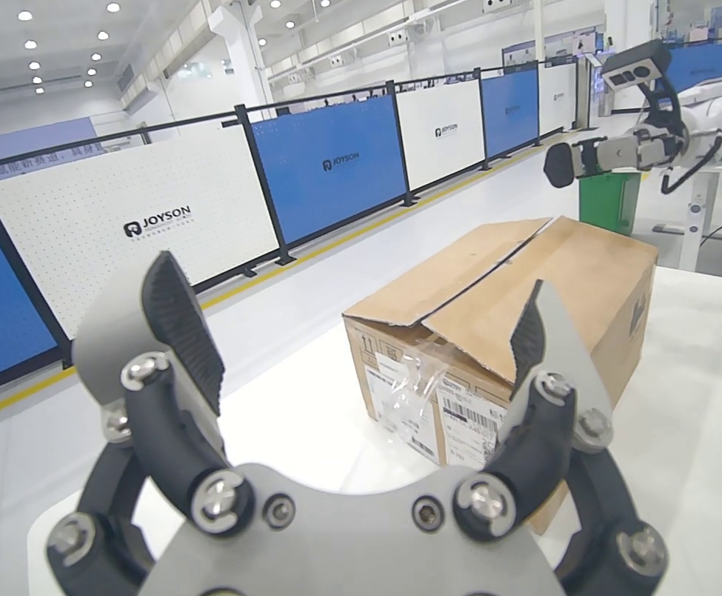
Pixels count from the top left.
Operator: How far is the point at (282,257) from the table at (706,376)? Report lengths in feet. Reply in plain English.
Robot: Close to 8.3 ft.
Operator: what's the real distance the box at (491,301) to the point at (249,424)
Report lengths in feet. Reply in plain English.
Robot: About 1.2 ft, straight-line.
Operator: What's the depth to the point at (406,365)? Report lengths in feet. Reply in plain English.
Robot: 1.2 ft from the camera.
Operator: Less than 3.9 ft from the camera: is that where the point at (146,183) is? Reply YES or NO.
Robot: NO
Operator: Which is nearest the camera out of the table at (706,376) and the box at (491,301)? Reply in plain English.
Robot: That's the box.
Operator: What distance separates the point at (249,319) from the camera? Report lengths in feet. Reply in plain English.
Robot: The point at (249,319) sits about 6.7 ft away.
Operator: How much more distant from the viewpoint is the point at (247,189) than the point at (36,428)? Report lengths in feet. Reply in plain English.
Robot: About 2.6 ft further away.
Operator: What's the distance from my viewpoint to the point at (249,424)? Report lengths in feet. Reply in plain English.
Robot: 1.7 ft.
